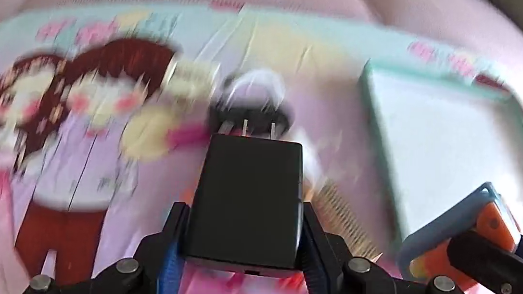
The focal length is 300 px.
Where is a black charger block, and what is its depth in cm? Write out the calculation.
Position in the image: (244, 225)
Opposite edges: (194, 197), (302, 212)
Size in pixels = sqrt((302 - 194)**2 + (212 - 197)**2) = 109 px
True size ~ 3.8 cm
Depth = focal length * true size / size in pixels = 300 * 3.8 / 109 = 10.5 cm
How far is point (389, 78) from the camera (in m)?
0.330
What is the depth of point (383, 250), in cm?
21.9
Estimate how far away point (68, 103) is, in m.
0.286
